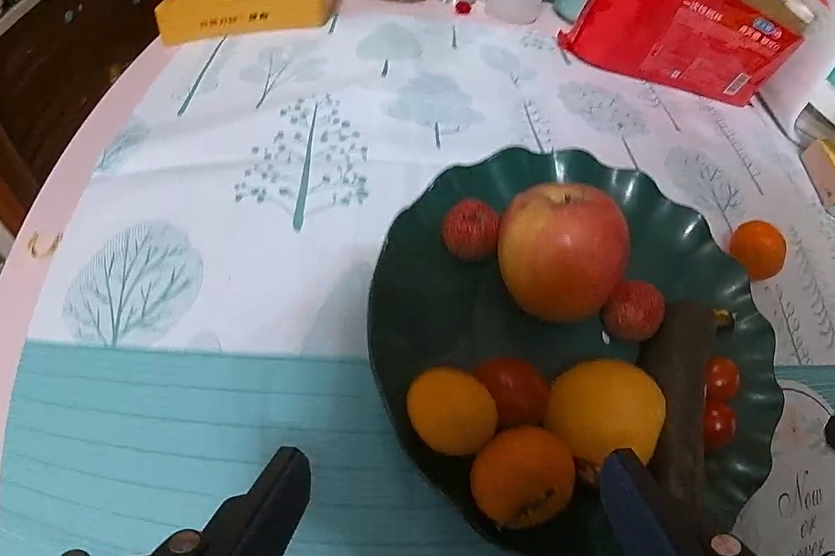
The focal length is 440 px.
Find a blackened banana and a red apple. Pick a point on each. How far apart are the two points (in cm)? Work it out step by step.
Blackened banana: pixel (684, 398), depth ≈ 18.1 cm
Red apple: pixel (563, 249), depth ≈ 18.1 cm
Difference in the image plane ≈ 8.9 cm
Depth difference = 18.1 − 18.1 = 0.0 cm
Straight-line distance = √(difference in the image plane² + depth difference²) = √(8.9² + 0.0²) = 8.9 cm
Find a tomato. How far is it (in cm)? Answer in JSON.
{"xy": [514, 391], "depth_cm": 17.4}
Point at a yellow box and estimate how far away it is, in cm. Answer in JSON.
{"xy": [247, 4], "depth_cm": 29.1}
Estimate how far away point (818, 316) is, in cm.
28.4
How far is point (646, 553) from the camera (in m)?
0.08
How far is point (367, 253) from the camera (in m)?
0.23
